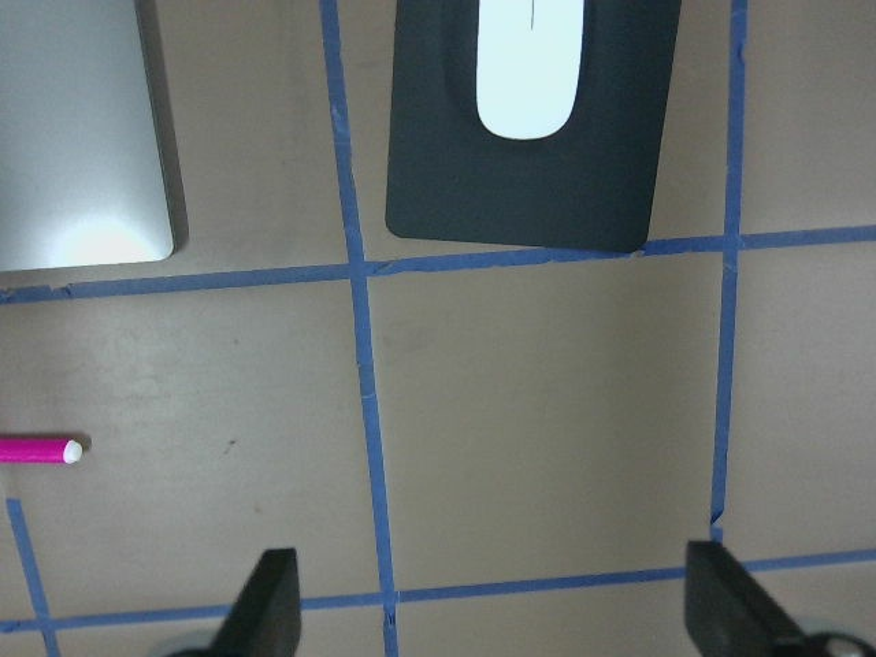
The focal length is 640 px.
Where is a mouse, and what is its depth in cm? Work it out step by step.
Position in the image: (530, 40)
Endpoints: (477, 69), (579, 69)
Span in pixels = 579 - 477 = 102 px
Actual span ≈ 5.8 cm
Distance = focal length × actual span / span in pixels = 640 × 5.8 / 102 = 36.4 cm
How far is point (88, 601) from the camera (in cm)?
44.7
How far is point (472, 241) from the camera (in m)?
0.392
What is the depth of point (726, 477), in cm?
44.5
